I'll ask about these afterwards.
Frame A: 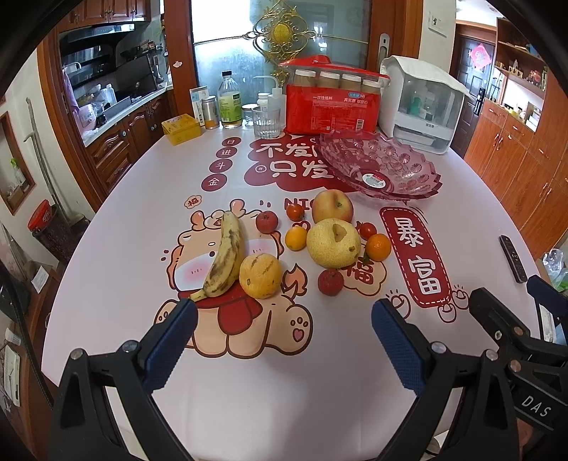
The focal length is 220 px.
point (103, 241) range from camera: 0.333 m
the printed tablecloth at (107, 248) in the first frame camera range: 0.322 m
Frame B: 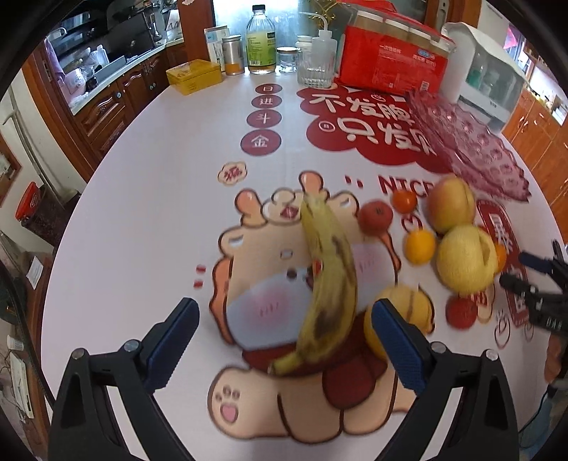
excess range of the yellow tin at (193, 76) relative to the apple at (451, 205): 0.190 m
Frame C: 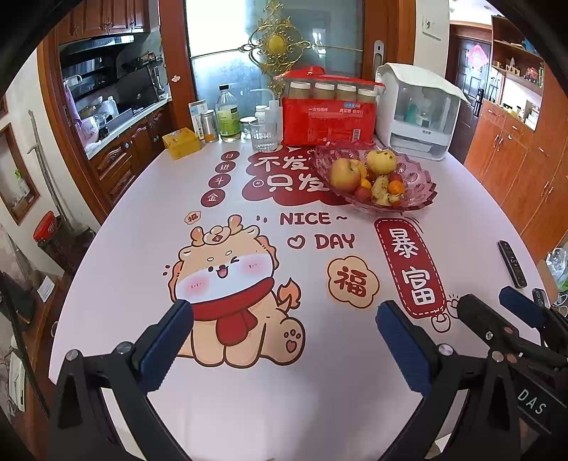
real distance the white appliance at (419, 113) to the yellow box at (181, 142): 0.756 m
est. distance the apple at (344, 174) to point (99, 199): 1.350 m
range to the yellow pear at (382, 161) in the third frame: 0.421 m
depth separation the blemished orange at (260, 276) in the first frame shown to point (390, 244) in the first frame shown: 0.055 m
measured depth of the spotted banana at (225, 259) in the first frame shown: 0.272 m
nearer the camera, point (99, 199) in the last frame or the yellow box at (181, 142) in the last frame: the yellow box at (181, 142) in the last frame
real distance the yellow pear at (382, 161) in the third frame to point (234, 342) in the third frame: 0.445 m
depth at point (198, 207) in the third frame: 0.435 m
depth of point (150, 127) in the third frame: 1.464 m
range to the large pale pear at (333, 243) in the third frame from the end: 0.263 m
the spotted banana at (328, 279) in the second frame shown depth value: 0.152 m
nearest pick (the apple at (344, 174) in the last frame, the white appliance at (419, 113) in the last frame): the apple
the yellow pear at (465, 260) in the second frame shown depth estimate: 0.136 m
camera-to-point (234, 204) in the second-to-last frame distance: 0.224 m
